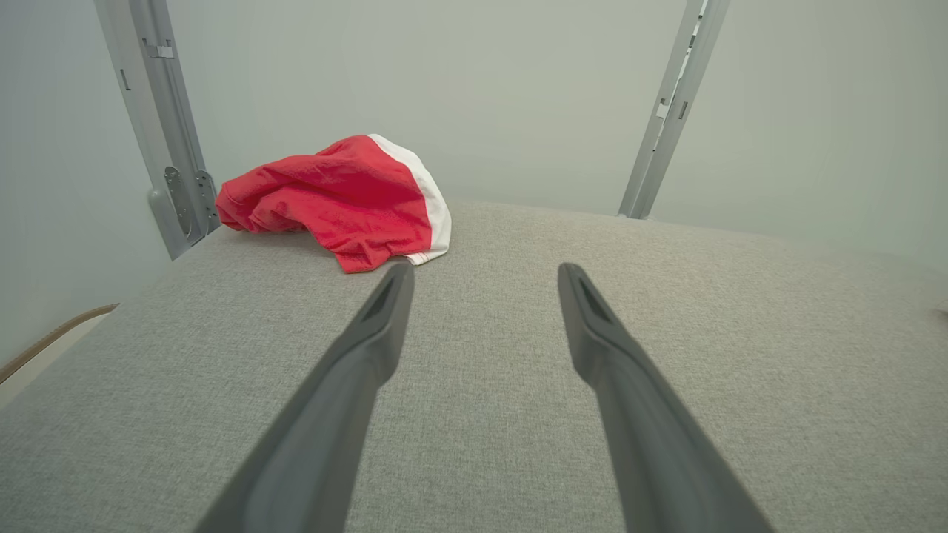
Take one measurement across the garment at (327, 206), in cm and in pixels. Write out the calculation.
Physical size ≈ 22.6 cm
Edges: (221, 220), (440, 193)
Size in pixels = √((440 − 221)² + (220 − 193)²) = 221 px
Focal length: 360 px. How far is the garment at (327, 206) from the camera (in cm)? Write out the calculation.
Distance from the camera = focal length × physical size ÷ size in pixels = 360 × 22.6 ÷ 221 = 36.8 cm
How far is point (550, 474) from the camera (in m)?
0.204
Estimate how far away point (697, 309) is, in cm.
33.0
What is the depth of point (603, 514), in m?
0.191
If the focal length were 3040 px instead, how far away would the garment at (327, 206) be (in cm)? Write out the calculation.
Distance from the camera = focal length × physical size ÷ size in pixels = 3040 × 22.6 ÷ 221 = 310.9 cm
